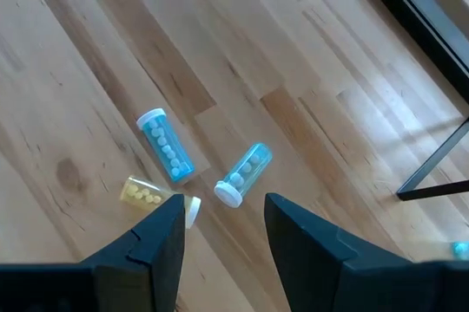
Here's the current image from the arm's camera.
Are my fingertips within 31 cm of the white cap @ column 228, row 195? Yes.
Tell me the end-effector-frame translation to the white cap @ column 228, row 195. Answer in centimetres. The TCP reaches the white cap @ column 228, row 195 after a tool-frame translation of 1.1 cm right, 6.0 cm down and 11.7 cm forward.
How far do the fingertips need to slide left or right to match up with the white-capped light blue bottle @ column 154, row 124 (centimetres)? Roughly 5.3 cm left for the white-capped light blue bottle @ column 154, row 124.
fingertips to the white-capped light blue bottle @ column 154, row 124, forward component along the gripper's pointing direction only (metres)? 0.143 m from the fingertips.
